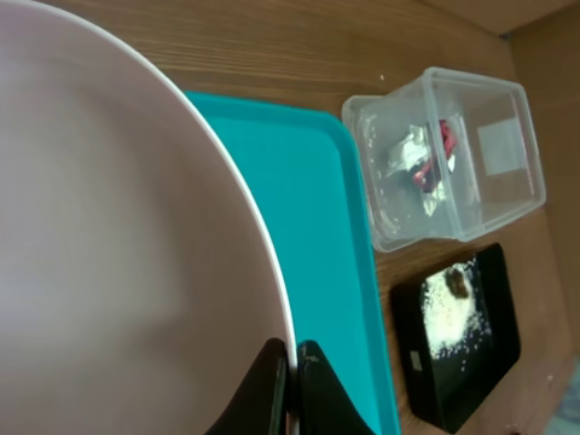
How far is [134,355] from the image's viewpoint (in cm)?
12.8

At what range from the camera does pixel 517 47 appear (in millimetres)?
915

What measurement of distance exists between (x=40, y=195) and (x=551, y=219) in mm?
1069

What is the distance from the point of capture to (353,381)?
0.407 metres

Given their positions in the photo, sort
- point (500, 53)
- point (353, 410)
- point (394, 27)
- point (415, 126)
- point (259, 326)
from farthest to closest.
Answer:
1. point (500, 53)
2. point (394, 27)
3. point (415, 126)
4. point (259, 326)
5. point (353, 410)

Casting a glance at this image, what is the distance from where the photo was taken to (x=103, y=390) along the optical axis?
0.128 meters

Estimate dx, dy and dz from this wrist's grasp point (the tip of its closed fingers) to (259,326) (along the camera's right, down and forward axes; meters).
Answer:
(-0.008, -0.003, 0.015)

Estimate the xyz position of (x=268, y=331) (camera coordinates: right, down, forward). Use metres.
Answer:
(-0.006, 0.031, 0.107)

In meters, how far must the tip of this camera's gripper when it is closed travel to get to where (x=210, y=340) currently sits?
0.035

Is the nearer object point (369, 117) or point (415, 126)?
point (415, 126)

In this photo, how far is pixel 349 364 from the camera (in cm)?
40.8

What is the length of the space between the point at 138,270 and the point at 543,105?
1038mm

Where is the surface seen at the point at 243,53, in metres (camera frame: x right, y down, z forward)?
(-0.044, -0.155, 0.373)

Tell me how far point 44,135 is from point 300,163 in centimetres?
29.2

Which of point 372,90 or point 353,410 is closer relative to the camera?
point 353,410

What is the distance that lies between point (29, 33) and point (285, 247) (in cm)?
28.9

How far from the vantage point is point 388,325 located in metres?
0.464

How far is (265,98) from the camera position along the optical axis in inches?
15.05

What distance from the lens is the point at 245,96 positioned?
14.47 inches

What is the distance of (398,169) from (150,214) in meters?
0.398

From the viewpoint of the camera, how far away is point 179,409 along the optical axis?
0.121 meters

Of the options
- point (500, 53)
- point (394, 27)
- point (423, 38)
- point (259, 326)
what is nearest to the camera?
point (259, 326)

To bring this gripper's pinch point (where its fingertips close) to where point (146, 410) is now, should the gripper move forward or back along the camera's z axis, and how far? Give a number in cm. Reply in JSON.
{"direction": "forward", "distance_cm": 2.9}

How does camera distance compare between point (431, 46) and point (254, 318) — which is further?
point (431, 46)

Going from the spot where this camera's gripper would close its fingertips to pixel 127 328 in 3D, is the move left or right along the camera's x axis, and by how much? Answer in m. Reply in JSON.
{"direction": "left", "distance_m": 0.053}

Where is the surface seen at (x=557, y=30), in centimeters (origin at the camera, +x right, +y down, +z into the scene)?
(58.7, -40.9, 85.2)

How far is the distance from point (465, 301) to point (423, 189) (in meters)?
0.220
